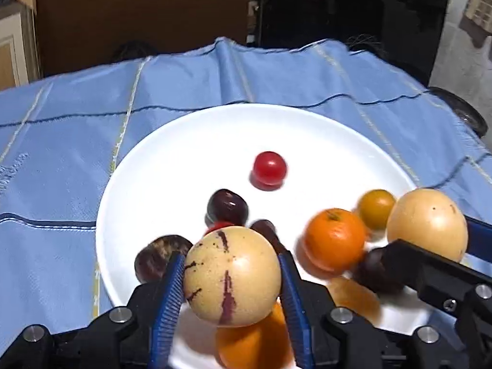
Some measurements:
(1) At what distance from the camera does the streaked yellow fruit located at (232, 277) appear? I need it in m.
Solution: 0.097 m
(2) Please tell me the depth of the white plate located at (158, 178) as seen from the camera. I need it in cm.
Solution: 23.9 cm
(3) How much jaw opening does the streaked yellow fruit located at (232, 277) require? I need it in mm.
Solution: 36 mm
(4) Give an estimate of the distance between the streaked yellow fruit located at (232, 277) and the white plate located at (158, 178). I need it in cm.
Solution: 15.8 cm
